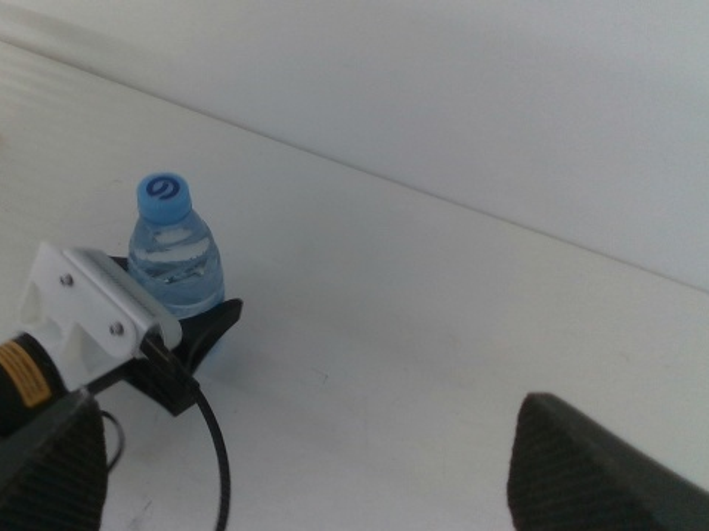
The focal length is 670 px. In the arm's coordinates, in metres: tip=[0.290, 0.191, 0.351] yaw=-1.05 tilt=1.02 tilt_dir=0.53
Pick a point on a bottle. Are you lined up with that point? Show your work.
Bottle: pixel (175, 258)
Spot straight below the gripper: below the picture
Error right in the picture ≈ -0.070 m
Error up in the picture ≈ 0.213 m
Picture right, in the arm's axes = (cos(yaw), sin(yaw)) = (cos(-1.05), sin(-1.05)) = (0.498, -0.867)
Picture up, in the arm's axes = (-sin(yaw), cos(yaw)) = (0.867, 0.498)
Move = error right × picture right + error up × picture up = -0.070 × (0.498, -0.867) + 0.213 × (0.867, 0.498) = (0.150, 0.167) m
New position = tip + move = (0.290, 0.191) + (0.150, 0.167) = (0.440, 0.358) m
Length of the move = √(0.150² + 0.167²) = 0.224 m
Lined up (within 0.02 m)? 0.224 ≥ 0.02, so no
